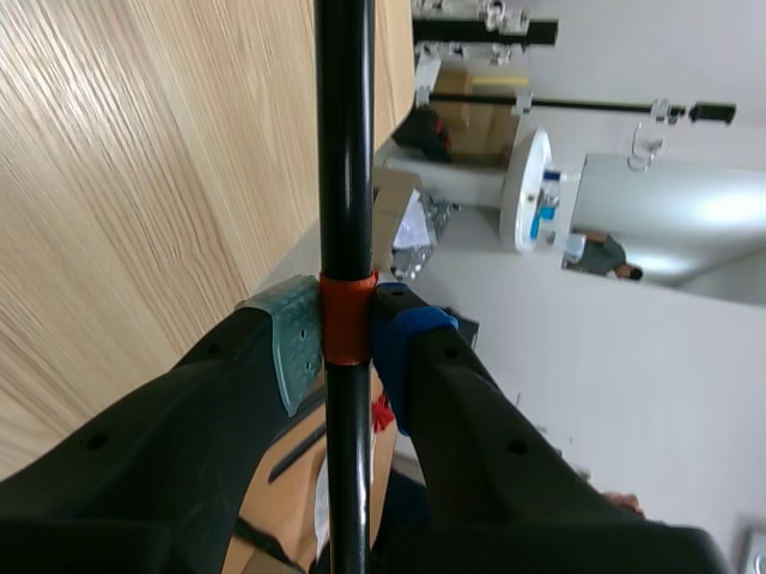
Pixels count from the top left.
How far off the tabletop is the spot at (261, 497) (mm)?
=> 0
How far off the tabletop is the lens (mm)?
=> 254
